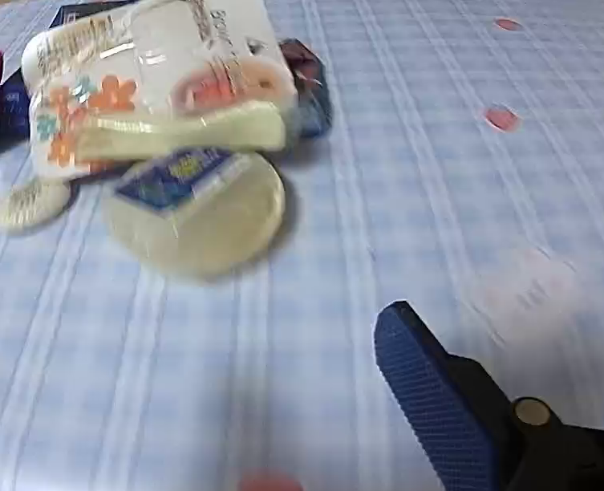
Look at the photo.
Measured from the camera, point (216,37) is 27.9 cm away.
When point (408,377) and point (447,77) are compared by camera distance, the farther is point (447,77).
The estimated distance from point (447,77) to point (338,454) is 27.6 cm.
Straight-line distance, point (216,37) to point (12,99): 15.0 cm.
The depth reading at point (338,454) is 18.4 cm.
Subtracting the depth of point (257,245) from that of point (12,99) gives 4.6 cm.
